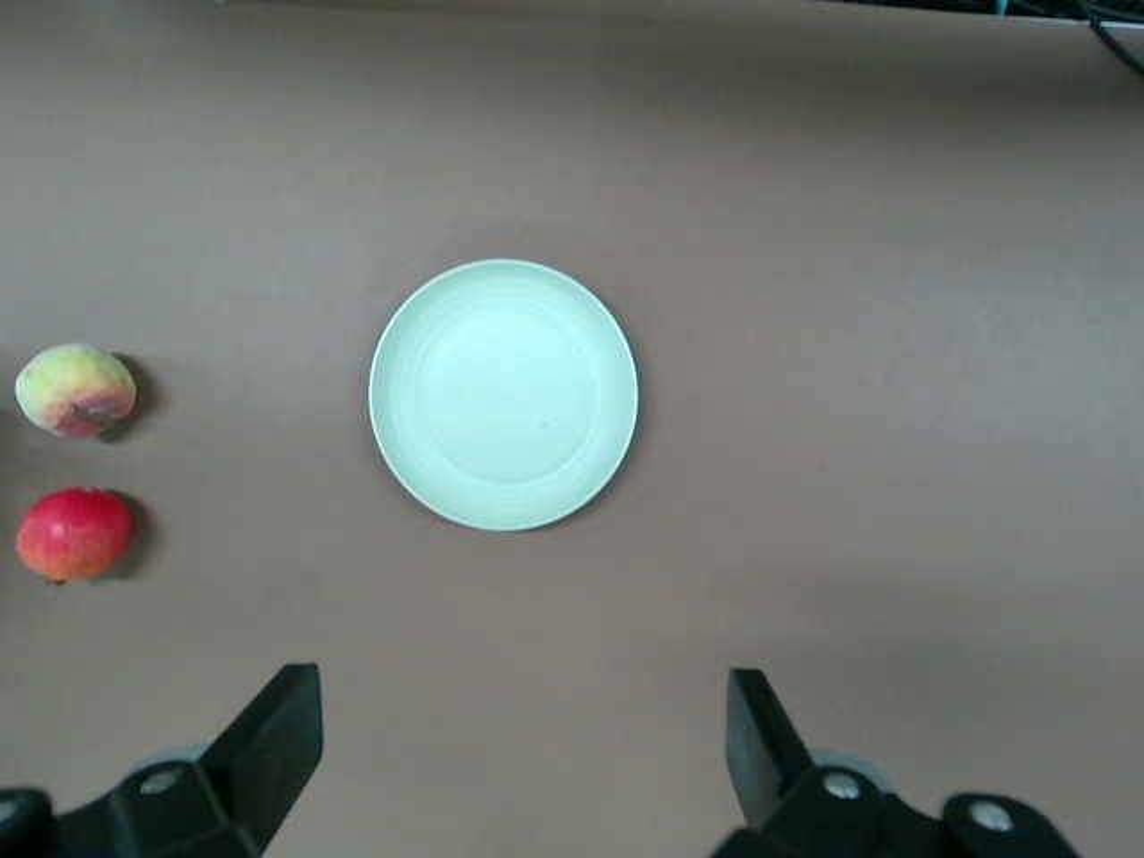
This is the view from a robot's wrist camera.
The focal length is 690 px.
Determine whether the green plate is narrower than 100 millimeters.
A) Yes
B) No
-> B
Checking: how far is the red fruit from my camera right now?
A) 565 millimeters
B) 274 millimeters
-> A
From the green plate located at column 503, row 395, how far is the red fruit located at column 74, row 535?
A) 1743 millimeters
B) 371 millimeters
C) 1041 millimeters
D) 622 millimeters
-> B
